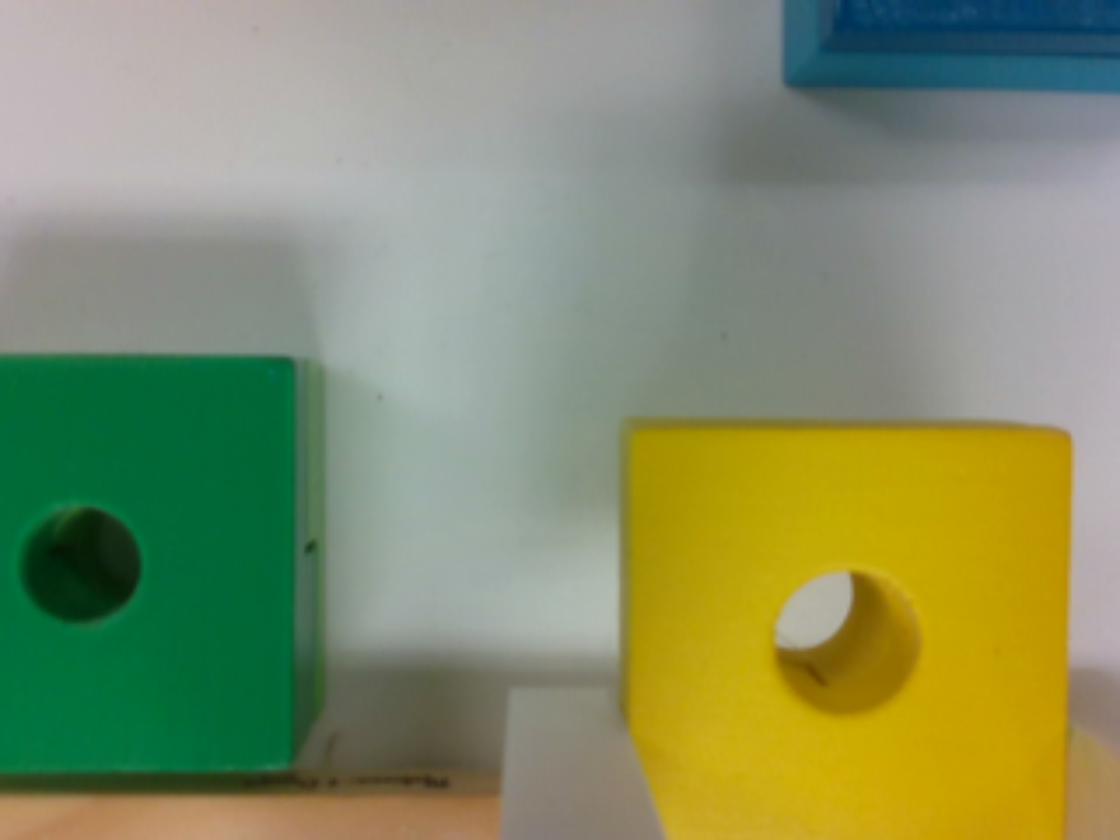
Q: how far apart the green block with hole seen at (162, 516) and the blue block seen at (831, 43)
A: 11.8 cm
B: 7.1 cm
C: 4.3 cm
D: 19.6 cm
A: A
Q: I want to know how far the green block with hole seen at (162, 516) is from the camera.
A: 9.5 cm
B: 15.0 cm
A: B
